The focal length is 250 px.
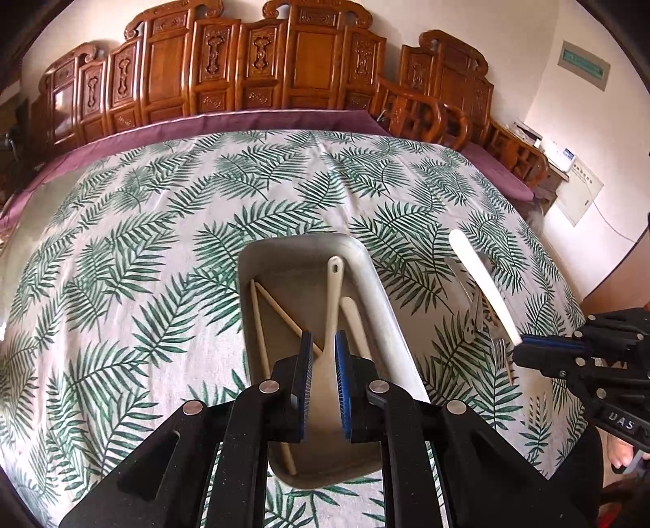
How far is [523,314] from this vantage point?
29.5 centimetres

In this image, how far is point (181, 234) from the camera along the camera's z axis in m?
0.29

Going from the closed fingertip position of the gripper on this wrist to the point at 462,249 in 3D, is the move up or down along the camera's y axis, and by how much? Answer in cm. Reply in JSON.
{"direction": "up", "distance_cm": 5.3}

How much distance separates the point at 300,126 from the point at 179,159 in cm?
58.1

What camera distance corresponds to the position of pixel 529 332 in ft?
0.91

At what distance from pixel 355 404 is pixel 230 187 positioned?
374 millimetres

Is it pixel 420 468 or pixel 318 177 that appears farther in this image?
pixel 318 177

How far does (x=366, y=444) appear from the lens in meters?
0.18

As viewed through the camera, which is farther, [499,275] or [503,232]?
[503,232]

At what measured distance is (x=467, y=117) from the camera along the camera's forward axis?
65.5 cm

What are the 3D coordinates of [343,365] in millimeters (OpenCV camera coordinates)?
(7, 34, 93)

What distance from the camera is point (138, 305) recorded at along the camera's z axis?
8.63 inches

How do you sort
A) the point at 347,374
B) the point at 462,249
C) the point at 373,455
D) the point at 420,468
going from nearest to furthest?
the point at 420,468, the point at 347,374, the point at 462,249, the point at 373,455

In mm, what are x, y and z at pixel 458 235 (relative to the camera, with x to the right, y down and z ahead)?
(91, -28, 152)

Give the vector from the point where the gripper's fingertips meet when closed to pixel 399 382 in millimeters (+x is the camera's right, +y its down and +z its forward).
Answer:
(65, 57, 66)

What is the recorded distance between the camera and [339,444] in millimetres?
177

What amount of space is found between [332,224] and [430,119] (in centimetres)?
71.4

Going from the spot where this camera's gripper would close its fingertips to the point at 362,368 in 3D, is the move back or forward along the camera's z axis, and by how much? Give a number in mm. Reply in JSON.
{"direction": "back", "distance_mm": 37}

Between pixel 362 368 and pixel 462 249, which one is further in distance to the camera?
pixel 462 249

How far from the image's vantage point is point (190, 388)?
0.605ft

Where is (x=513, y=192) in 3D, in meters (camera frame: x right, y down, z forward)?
(0.887, -0.393, 0.876)

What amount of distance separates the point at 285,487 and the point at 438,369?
18.9cm

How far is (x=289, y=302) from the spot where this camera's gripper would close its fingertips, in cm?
12.7

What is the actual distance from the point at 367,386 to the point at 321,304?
0.581 ft

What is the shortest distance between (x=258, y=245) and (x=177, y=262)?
0.12 m

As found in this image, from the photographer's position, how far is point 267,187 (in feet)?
1.21

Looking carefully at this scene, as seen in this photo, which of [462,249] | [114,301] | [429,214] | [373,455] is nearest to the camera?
[462,249]
